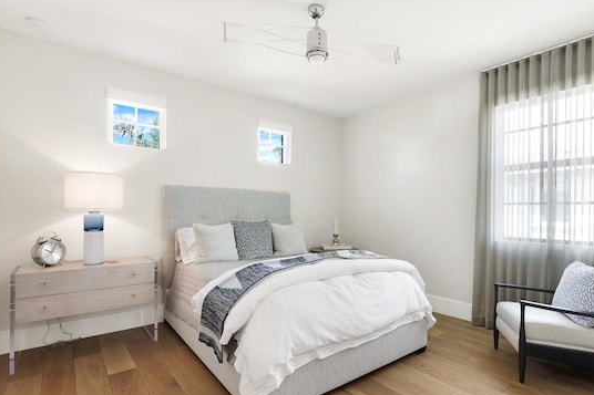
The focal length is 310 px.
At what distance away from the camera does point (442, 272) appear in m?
3.61

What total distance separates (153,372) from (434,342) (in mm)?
2397

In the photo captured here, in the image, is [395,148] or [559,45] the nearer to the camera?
[559,45]

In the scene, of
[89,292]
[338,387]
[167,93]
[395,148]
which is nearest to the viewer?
[338,387]

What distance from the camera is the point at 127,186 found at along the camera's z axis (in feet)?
10.5

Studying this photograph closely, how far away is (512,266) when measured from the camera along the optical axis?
2.97 m

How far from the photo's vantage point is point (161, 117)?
11.4ft

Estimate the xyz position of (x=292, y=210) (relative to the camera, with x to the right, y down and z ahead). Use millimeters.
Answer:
(-62, 200, 4438)

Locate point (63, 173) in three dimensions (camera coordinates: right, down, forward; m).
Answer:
(-2.10, -0.21, 2.90)

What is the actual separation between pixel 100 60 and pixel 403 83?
10.5ft

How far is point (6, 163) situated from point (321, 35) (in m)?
2.77

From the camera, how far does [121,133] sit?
3.27 meters

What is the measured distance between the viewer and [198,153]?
12.0ft

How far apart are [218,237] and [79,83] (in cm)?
192

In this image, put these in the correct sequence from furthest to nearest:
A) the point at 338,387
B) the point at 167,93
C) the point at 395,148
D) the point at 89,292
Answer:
the point at 395,148 > the point at 167,93 > the point at 89,292 > the point at 338,387

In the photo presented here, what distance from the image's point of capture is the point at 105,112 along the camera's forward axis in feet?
10.3

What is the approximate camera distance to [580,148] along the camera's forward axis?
2.60 m

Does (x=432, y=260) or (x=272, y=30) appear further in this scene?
(x=432, y=260)

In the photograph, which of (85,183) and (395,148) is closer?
(85,183)

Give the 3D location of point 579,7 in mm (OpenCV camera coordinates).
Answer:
(2040, -1371, 2238)

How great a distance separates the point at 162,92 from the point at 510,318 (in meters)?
3.88

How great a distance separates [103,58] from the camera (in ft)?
10.4

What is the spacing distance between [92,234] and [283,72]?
2404 mm
